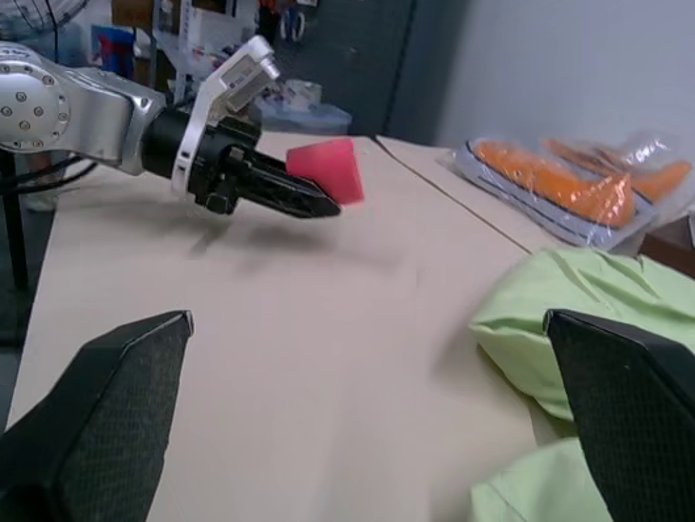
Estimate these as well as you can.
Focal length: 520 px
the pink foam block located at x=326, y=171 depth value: 14.8 inches
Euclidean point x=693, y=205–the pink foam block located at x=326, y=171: 16.4 inches
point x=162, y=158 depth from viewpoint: 14.1 inches
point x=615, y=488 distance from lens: 3.1 inches
